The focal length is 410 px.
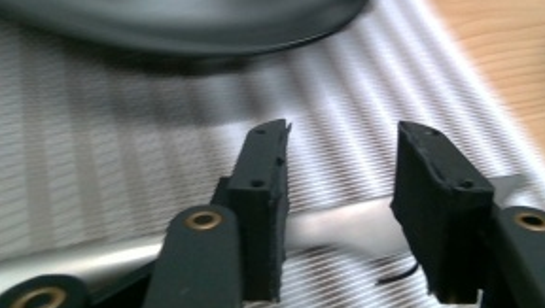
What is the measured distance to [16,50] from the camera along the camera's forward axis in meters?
0.148

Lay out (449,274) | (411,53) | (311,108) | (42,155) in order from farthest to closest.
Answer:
1. (411,53)
2. (311,108)
3. (42,155)
4. (449,274)

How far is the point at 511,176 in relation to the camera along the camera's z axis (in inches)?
6.98

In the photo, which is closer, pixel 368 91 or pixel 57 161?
pixel 57 161

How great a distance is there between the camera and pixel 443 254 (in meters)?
0.075

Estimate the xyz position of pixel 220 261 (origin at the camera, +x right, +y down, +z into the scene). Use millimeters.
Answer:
(-7, 16, 62)

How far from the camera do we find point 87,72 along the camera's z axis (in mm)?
150

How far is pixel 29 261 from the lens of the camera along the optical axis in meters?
0.113

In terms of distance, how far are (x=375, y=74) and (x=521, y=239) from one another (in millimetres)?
140

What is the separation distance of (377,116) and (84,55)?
119 mm

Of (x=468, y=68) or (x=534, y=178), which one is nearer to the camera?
(x=534, y=178)

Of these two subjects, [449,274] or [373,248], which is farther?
[373,248]

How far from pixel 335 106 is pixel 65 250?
110 mm

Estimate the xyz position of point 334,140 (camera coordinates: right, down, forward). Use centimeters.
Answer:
(2.5, -0.5, 16.3)

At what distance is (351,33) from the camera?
20.4 cm

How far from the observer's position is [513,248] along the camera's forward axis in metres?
0.061

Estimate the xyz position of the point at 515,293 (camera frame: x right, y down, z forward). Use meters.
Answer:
(0.036, 0.021, 0.059)

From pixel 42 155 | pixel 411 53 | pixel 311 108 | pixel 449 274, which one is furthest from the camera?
pixel 411 53

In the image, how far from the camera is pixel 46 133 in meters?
0.134

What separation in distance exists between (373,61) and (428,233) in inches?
5.22

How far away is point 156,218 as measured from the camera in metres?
0.128

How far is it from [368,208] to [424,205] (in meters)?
0.066

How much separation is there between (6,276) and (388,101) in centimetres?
15.1
